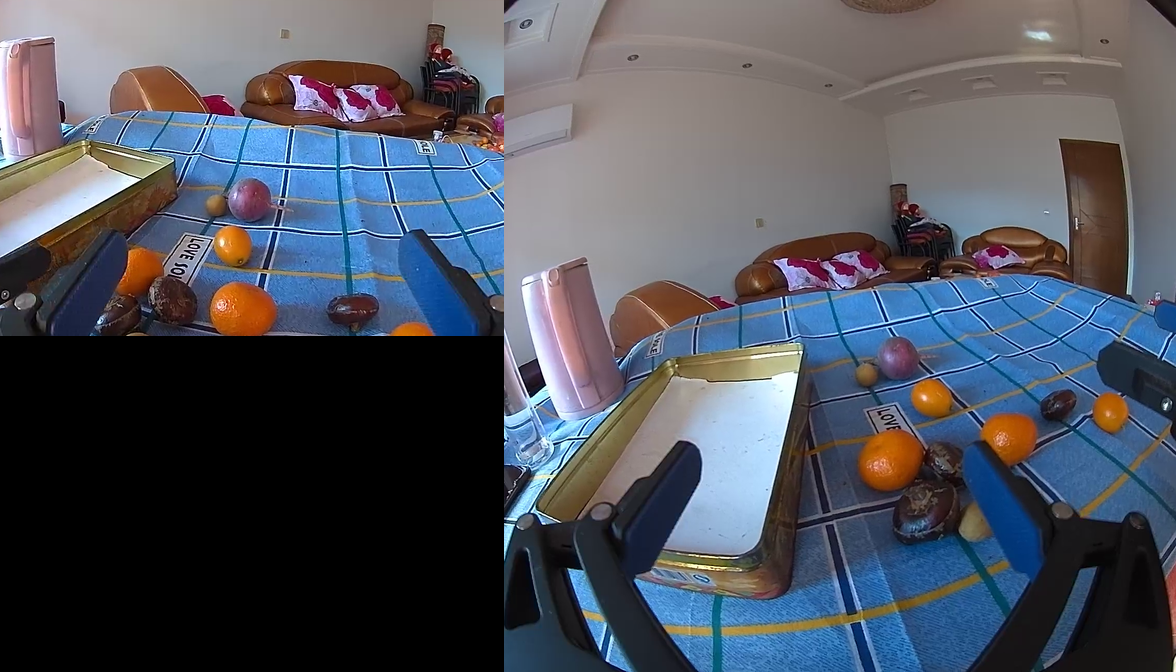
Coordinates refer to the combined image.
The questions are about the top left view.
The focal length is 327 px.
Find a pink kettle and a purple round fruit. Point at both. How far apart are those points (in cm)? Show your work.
Pink kettle: pixel (25, 96), depth ≈ 44.7 cm
Purple round fruit: pixel (249, 200), depth ≈ 35.9 cm
Difference in the image plane ≈ 41.5 cm
Depth difference = 44.7 − 35.9 = 8.8 cm
Distance = √(difference in the image plane² + depth difference²) = √(41.5² + 8.8²) = 42.4 cm
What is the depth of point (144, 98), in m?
1.440
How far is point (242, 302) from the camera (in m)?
0.200
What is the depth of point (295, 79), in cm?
276.0
